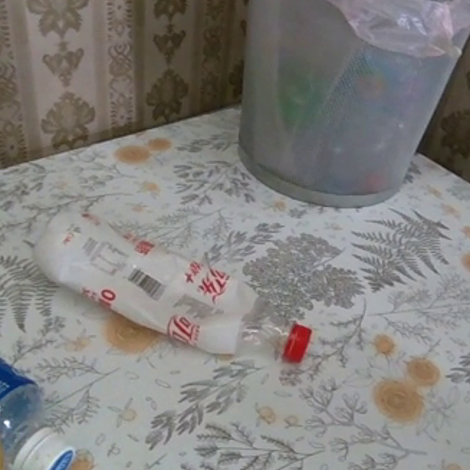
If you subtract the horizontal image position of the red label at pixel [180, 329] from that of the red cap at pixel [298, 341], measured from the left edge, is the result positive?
yes

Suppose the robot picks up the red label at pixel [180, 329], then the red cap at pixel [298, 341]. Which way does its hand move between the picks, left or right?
right

